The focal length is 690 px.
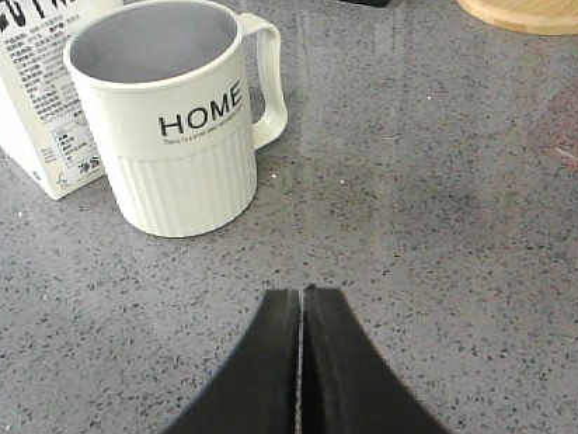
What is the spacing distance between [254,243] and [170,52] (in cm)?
11.5

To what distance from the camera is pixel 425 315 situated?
31.2 centimetres

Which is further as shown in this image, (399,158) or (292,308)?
(399,158)

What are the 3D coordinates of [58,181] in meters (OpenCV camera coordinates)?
(-0.127, -0.020, 0.383)

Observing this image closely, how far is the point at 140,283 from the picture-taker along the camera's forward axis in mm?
339

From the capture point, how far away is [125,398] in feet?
0.96

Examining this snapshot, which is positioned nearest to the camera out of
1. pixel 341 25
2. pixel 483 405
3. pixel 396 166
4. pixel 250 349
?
pixel 250 349

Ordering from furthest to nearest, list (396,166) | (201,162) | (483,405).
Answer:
(396,166) → (201,162) → (483,405)

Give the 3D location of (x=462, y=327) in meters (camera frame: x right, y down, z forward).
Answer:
(0.076, 0.048, 0.305)

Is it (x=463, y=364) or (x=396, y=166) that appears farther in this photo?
(x=396, y=166)

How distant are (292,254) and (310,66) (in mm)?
175

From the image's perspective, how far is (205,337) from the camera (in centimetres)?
31.2

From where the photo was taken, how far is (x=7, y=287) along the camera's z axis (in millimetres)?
344

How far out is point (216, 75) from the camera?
1.020 ft

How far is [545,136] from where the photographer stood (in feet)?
1.30

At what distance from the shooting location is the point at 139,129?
313 millimetres

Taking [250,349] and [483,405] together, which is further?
[483,405]

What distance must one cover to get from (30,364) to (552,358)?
0.731ft

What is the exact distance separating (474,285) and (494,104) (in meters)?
0.15

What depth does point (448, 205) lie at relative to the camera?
361mm

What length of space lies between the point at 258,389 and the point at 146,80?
32.0 centimetres

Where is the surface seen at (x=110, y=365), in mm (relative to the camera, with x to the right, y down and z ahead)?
(-77, 64, 306)

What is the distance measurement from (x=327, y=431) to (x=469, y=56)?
42.8 cm
